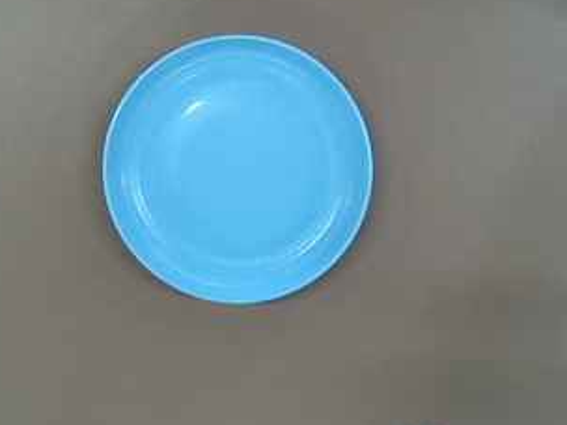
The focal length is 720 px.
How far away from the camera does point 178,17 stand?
0.54 meters

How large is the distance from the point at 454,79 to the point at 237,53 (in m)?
0.17

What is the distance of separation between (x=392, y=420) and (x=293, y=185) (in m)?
0.20

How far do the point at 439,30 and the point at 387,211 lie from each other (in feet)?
0.47

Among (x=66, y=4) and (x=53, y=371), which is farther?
(x=53, y=371)

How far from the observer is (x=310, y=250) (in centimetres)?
55.7

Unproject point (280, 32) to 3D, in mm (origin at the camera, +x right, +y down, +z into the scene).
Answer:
(-2, -137, 545)

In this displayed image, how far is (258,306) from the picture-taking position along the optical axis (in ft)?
1.88

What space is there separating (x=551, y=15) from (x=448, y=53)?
8.2cm

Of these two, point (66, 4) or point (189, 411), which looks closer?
point (66, 4)

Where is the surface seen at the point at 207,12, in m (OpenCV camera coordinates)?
(-0.058, -0.153, 0.542)

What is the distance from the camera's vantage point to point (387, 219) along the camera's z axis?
0.56 metres

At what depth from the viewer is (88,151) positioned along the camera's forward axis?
553 millimetres

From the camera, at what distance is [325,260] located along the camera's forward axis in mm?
553

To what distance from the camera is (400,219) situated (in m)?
0.56

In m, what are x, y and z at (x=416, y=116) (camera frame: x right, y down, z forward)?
(0.101, -0.074, 0.555)

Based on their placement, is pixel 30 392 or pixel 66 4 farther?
pixel 30 392

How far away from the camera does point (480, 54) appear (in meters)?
0.55

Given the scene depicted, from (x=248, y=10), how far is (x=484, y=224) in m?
0.24

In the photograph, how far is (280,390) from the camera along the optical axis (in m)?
0.58

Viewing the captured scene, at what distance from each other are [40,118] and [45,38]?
0.06 meters
